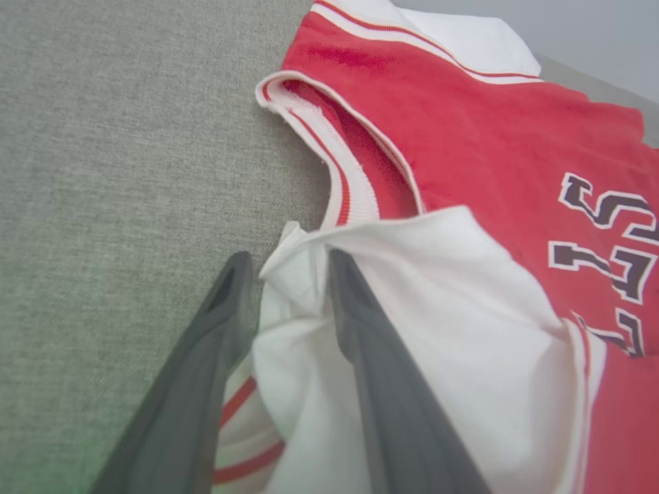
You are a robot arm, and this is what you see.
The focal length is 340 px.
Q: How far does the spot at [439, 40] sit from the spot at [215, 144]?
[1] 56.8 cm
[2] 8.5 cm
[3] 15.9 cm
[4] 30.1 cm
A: [3]
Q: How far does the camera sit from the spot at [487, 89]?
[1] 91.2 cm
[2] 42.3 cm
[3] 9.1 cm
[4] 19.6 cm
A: [4]
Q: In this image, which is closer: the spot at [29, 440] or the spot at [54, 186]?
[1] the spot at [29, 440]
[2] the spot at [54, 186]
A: [1]
